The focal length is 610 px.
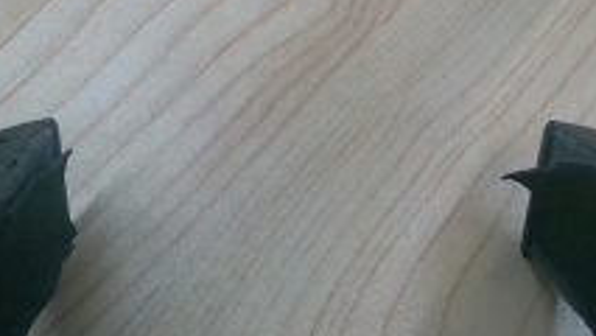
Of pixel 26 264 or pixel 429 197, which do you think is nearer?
pixel 26 264

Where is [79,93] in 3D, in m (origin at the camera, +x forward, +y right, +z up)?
(0.112, -0.041, 0.014)

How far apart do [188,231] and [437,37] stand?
0.204 feet

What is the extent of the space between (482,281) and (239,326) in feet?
0.134

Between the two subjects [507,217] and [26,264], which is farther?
[507,217]

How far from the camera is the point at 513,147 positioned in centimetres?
11.4

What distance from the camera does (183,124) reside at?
111 millimetres

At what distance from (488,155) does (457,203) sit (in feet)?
0.038

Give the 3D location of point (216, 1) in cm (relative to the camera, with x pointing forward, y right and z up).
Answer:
(12.3, -1.7, 3.4)

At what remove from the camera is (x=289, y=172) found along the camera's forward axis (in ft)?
0.355

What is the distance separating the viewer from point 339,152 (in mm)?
111

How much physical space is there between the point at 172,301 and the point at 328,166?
0.036m

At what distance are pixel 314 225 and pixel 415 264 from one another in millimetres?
18

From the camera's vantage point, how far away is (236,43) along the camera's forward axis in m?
0.119

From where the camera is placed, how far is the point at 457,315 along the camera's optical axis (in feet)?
0.329

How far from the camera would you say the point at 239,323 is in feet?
0.317

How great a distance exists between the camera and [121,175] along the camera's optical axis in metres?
0.106

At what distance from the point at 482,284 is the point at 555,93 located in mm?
42

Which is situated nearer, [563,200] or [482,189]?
[563,200]

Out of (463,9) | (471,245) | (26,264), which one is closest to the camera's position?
(26,264)

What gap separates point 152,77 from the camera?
11.4 centimetres

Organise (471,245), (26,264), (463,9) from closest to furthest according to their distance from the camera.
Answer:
(26,264)
(471,245)
(463,9)

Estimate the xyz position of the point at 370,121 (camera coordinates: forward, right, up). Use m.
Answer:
(0.114, 0.013, 0.009)
